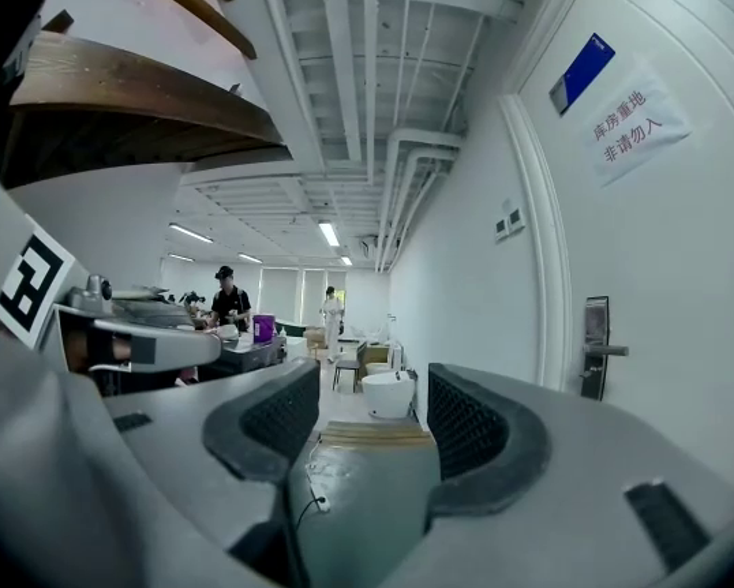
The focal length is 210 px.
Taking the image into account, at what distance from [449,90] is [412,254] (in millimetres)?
2162

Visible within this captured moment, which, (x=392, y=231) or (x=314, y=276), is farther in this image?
(x=314, y=276)

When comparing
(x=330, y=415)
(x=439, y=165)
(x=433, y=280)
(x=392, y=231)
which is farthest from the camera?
(x=392, y=231)

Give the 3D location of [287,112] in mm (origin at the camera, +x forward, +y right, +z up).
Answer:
(1019, -554, 1188)

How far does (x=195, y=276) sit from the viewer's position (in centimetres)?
394.9

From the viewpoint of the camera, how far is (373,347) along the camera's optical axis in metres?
3.320

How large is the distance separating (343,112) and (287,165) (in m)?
0.842

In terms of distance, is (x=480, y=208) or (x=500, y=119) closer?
(x=500, y=119)

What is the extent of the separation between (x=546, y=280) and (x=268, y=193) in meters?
2.897

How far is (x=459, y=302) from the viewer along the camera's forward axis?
1.343m

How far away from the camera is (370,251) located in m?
3.727

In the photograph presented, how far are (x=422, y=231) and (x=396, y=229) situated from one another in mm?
544

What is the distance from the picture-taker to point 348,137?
3.968 feet

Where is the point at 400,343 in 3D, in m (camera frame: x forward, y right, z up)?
(3.746, 0.605, -0.908)

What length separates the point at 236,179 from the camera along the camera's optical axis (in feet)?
5.685

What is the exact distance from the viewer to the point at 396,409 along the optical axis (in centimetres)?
228.3

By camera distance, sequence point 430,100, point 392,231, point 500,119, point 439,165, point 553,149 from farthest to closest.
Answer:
point 392,231 → point 439,165 → point 430,100 → point 500,119 → point 553,149

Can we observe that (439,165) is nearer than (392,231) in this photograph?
Yes

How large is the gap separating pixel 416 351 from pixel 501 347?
170.9 centimetres

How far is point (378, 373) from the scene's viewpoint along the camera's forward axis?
2.860 metres

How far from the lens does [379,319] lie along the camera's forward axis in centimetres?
417.3

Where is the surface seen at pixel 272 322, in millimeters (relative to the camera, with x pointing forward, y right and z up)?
(1396, -665, -211)

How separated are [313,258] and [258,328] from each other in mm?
3089
